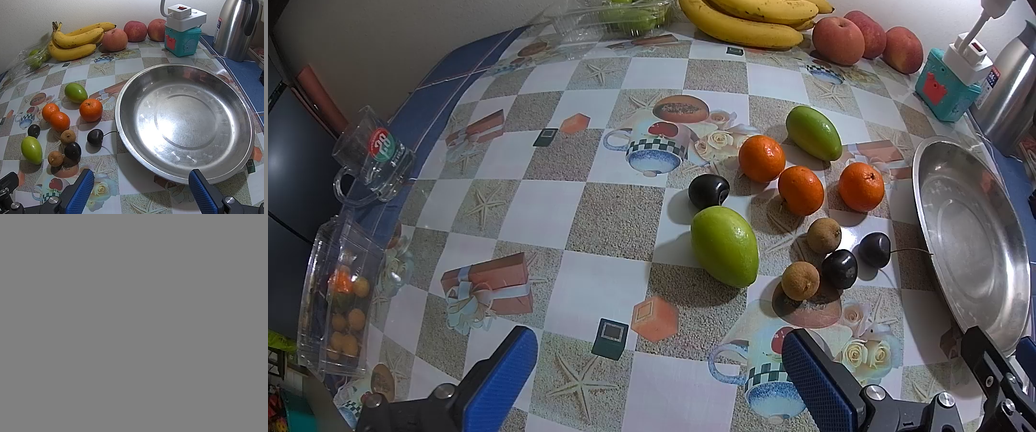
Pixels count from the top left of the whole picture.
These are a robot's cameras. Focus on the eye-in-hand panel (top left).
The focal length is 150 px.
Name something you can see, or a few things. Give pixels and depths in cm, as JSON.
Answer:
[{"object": "steel plate", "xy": [244, 117], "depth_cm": 19.6}, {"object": "patterned tabletop", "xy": [148, 211], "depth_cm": 14.6}]

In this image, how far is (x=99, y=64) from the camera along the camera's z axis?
0.352m

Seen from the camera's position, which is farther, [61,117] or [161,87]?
[161,87]

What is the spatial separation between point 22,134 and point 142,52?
0.355 metres

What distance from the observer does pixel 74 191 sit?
0.075 meters

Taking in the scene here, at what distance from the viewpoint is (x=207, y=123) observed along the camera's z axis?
224 mm

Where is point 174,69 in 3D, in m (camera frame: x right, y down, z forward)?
(0.085, -0.079, 0.281)

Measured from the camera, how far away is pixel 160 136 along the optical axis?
0.215 m

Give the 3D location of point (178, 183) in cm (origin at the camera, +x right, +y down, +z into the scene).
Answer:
(5.3, 8.5, 14.0)

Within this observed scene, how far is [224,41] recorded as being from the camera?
1.162ft

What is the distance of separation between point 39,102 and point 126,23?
0.375 meters

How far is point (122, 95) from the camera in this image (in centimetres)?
23.0

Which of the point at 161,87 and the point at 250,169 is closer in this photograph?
the point at 250,169

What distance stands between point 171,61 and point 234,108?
190 mm

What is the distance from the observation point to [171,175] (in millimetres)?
146

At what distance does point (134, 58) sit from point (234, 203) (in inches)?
14.00

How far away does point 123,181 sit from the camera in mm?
175

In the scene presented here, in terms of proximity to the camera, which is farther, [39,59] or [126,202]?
[39,59]
